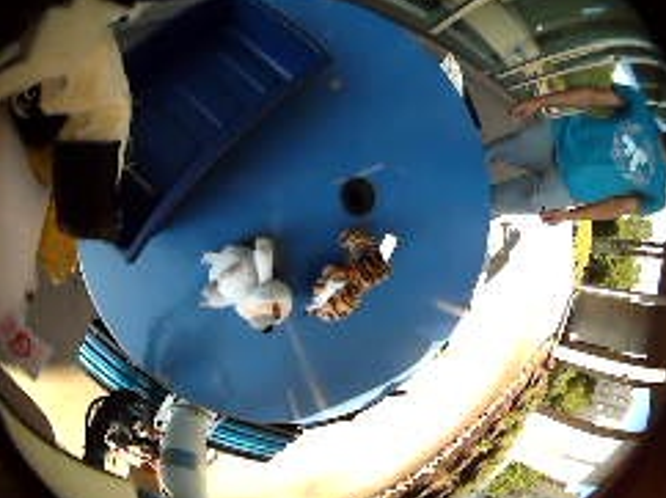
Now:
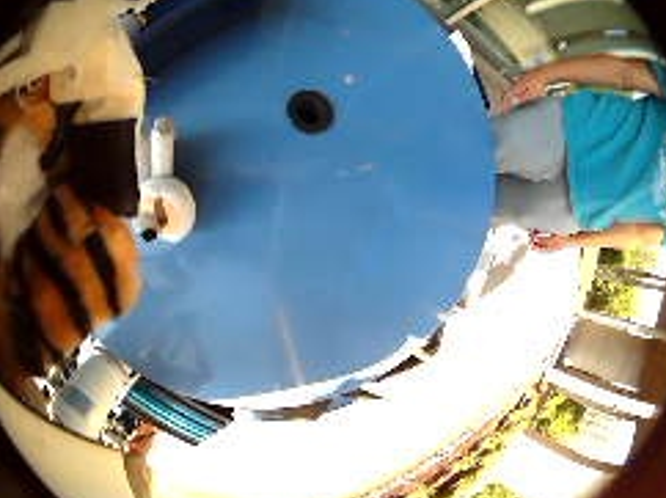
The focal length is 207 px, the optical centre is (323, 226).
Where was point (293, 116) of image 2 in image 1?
[344, 204]
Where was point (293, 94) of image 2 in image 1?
[343, 183]
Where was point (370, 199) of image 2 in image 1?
[402, 256]
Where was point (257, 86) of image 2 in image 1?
[312, 180]
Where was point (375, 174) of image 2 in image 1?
[405, 237]
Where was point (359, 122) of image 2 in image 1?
[391, 197]
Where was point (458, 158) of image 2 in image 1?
[462, 202]
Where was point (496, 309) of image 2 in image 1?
[499, 297]
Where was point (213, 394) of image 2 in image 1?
[295, 419]
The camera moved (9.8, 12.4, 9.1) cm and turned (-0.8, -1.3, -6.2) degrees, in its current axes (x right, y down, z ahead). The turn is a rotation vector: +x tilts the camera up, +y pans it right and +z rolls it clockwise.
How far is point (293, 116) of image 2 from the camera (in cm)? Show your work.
Match in image 1: (344, 204)
Lens distortion: too large to triangulate
Depth ≈ 28.1 cm
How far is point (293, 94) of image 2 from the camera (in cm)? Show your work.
Match in image 1: (343, 183)
Lens distortion: too large to triangulate
Depth ≈ 28.0 cm
